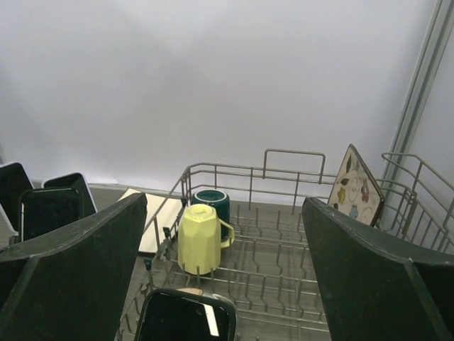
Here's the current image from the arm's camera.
In 3D, how far are the fingertips from the black phone seen at (175, 315)? I need it in centimetres.
12.2 centimetres
